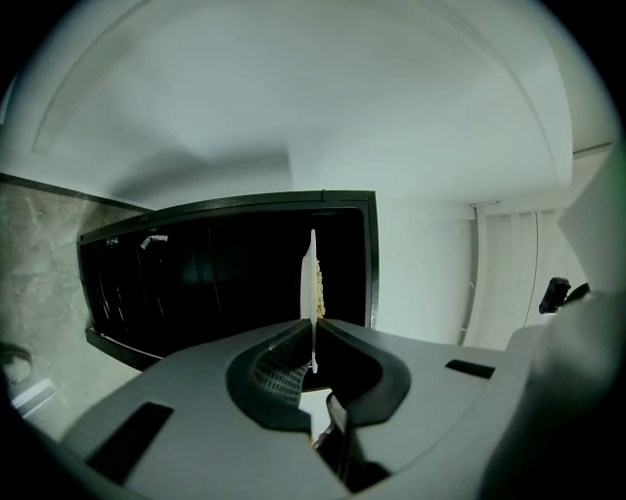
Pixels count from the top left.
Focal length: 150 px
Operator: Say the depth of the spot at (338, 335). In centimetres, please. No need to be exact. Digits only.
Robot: 8
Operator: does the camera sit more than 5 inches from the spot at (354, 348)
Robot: no
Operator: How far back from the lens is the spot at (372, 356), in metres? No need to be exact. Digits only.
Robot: 0.05
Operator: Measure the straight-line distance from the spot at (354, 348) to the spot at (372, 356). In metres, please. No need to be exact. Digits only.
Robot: 0.01
